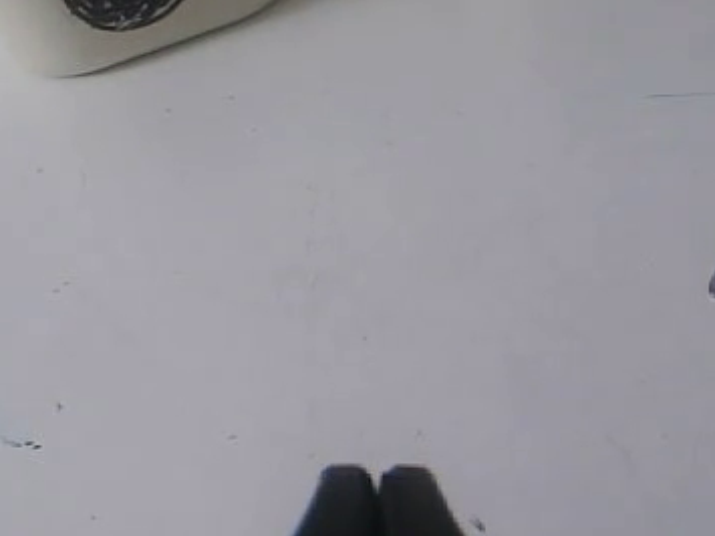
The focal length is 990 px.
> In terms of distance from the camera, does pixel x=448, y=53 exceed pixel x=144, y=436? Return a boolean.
True
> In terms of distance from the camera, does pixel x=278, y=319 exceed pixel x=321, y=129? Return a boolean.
False
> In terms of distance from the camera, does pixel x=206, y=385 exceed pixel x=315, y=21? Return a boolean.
False
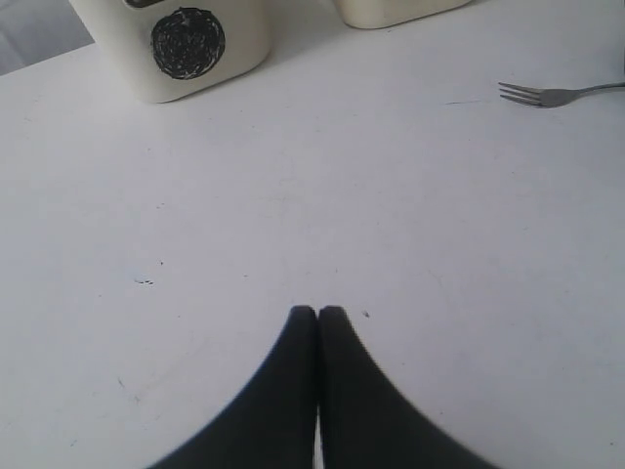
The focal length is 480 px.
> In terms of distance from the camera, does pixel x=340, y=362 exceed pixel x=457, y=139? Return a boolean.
False
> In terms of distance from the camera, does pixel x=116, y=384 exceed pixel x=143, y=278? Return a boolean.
False
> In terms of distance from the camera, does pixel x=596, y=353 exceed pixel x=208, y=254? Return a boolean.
False
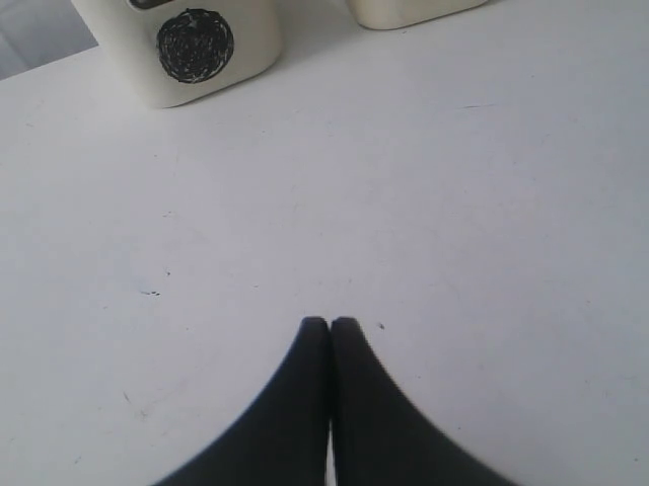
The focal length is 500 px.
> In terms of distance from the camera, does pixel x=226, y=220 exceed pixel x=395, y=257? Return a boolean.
True
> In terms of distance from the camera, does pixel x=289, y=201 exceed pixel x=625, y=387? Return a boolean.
True
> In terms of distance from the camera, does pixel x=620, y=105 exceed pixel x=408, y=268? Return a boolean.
True
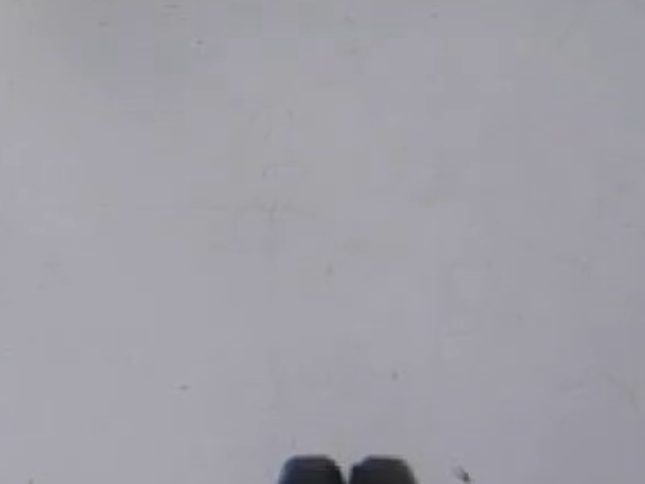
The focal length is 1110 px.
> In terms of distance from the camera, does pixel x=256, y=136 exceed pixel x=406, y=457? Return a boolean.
True
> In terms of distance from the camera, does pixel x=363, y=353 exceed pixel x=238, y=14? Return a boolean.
False
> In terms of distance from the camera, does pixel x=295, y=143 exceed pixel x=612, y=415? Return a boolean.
True
